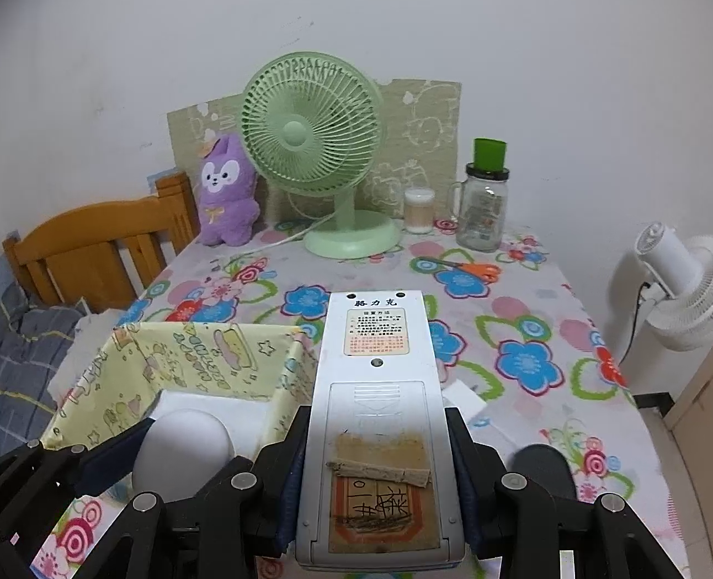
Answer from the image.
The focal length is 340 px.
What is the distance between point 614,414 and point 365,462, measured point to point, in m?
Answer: About 0.323 m.
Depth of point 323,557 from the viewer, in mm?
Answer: 64 mm, roughly.
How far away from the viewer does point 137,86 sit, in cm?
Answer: Close to 54.4 cm.
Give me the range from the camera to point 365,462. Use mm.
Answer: About 86 mm from the camera.
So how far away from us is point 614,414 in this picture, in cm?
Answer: Close to 25.8 cm.
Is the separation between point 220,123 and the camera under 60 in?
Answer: Yes.
